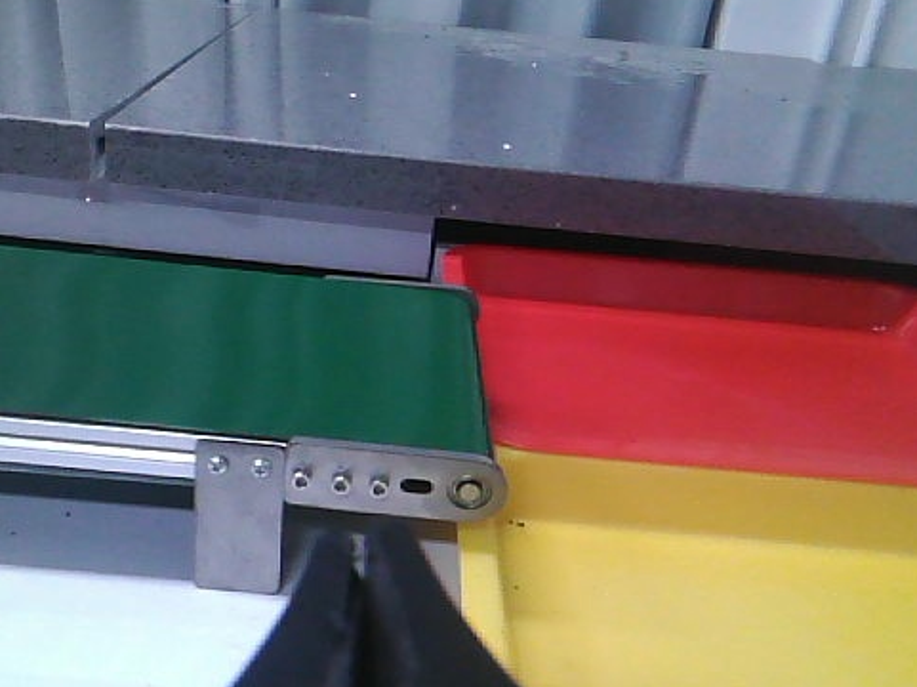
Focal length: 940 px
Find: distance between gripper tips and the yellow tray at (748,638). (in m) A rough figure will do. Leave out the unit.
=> 0.30
